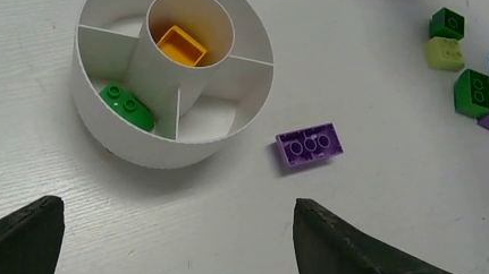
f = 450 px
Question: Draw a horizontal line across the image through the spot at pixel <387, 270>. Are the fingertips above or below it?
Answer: The fingertips appear above the spot at pixel <387, 270> in the image.

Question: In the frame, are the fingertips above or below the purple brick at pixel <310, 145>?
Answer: The fingertips appear below the purple brick at pixel <310, 145> in the frame.

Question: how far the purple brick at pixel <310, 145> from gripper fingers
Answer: The gap between the jaw tips and the purple brick at pixel <310, 145> is about 30.1cm.

